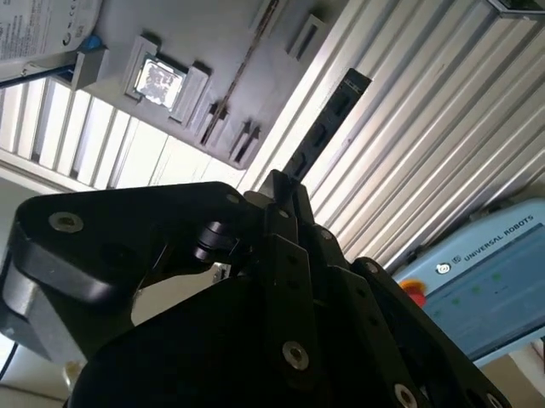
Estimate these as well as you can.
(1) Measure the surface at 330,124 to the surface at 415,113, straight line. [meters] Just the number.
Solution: 0.226
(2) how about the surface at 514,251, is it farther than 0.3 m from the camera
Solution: yes
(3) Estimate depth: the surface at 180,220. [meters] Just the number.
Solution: 0.092
